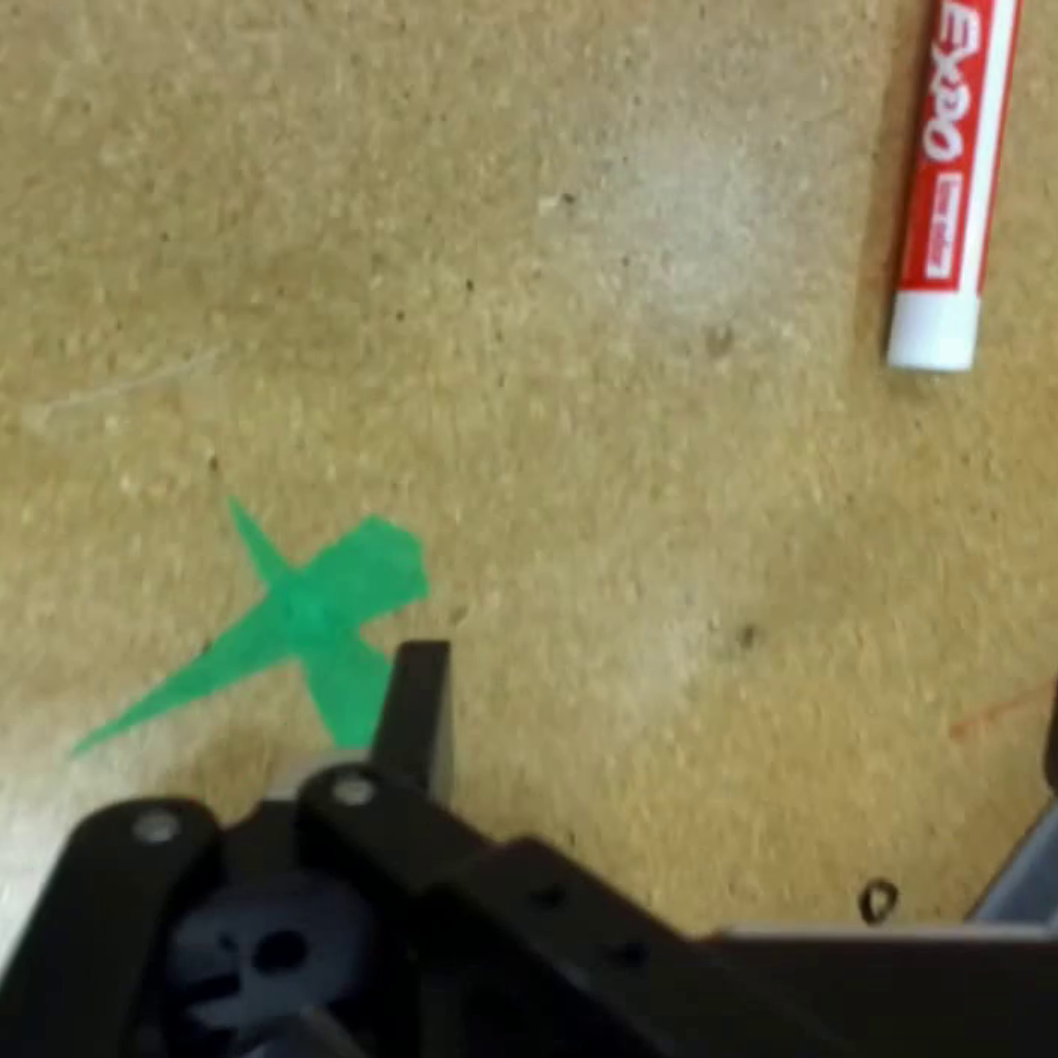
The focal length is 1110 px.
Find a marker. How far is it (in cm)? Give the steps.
Position in the image: (952, 266)
Edges: (913, 178), (993, 188)
Size in the image = sqrt((993 - 913)^2 + (188 - 178)^2) = 81 px
Physical size: about 1.7 cm
Distance = focal length * physical size / size in the image = 1110 * 1.7 / 81 = 23.3 cm
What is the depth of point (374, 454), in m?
0.220
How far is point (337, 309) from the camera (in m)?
0.210
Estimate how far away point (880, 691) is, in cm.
28.5
